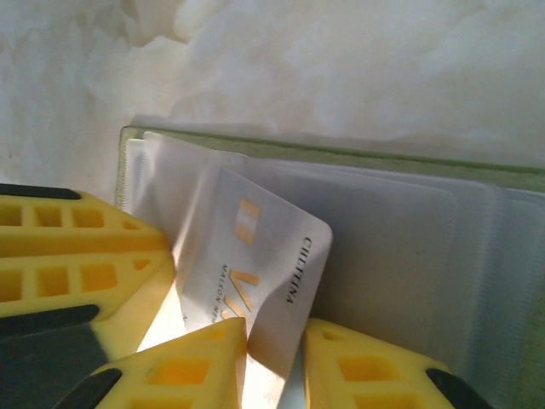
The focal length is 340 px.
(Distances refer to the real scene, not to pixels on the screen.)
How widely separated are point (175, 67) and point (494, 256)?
0.12m

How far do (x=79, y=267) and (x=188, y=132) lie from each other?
0.196 feet

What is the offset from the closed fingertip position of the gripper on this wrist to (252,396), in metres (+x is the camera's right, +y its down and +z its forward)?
(-0.006, 0.019, 0.002)

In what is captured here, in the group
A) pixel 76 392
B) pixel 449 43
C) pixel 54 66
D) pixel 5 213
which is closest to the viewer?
pixel 76 392

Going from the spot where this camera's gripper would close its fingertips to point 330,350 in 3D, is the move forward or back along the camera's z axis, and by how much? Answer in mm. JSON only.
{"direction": "back", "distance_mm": 22}

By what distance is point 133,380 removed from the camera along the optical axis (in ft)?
0.20

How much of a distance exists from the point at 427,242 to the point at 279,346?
0.05 m

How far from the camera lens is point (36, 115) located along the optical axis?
19.2cm

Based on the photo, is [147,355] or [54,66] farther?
[54,66]

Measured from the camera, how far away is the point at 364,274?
0.09 m

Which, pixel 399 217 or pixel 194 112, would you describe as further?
pixel 194 112

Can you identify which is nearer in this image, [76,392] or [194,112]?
[76,392]

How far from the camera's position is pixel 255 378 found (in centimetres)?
9.4

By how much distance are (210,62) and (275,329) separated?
92 mm

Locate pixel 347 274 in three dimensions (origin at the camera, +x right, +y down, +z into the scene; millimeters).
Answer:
(21, 19, 96)

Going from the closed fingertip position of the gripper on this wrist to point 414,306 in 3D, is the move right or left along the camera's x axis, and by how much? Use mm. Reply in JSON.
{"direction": "right", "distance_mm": 36}

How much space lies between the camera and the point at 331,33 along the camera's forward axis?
94 millimetres

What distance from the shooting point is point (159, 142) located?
12.9cm

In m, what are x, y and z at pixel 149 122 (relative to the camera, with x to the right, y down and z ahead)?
(-0.051, -0.036, 0.139)

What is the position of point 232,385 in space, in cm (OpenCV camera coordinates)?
(-0.8, 3.5, 6.6)

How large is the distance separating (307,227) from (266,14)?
71mm

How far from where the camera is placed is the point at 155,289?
0.11m

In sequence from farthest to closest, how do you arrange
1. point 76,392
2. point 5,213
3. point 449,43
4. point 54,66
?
point 54,66
point 5,213
point 449,43
point 76,392

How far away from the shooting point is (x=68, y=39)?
0.17 metres

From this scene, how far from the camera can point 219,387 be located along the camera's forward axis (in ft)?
0.19

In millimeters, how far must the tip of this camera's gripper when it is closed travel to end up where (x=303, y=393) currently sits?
19

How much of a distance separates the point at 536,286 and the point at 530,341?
0.01 metres
